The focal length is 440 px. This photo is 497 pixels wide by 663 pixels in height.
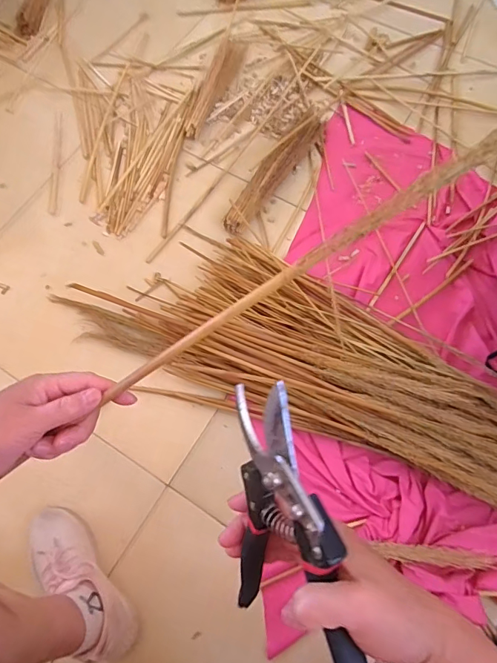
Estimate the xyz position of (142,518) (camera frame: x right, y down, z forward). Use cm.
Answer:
(-17.7, 31.0, 72.6)

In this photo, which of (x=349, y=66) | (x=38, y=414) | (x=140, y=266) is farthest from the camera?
(x=349, y=66)

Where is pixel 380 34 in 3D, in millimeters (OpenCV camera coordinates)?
(333, -750, 1104)

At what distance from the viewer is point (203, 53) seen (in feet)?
3.622

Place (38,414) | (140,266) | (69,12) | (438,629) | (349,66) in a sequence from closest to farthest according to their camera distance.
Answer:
1. (438,629)
2. (38,414)
3. (140,266)
4. (349,66)
5. (69,12)

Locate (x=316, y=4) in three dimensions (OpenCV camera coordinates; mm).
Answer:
(179, -862, 1151)

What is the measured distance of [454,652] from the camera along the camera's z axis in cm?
24.7

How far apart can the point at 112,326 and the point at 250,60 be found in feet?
2.472

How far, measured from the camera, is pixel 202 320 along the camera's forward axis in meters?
0.780

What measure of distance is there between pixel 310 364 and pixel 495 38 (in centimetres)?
99.8

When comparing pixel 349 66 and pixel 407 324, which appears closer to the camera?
pixel 407 324

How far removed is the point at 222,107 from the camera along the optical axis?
1.024 meters

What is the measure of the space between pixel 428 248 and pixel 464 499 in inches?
18.28

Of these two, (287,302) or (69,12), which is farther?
(69,12)

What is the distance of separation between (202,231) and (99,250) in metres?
0.219

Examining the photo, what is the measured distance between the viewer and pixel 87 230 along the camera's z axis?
3.057 ft

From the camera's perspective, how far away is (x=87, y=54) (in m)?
1.127

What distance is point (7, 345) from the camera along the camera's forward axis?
84.4cm

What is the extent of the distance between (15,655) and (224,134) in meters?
0.981

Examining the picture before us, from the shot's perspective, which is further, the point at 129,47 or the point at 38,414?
the point at 129,47

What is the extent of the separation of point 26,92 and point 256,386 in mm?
957

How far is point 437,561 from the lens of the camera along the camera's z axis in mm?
634

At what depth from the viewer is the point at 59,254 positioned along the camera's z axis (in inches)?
36.01
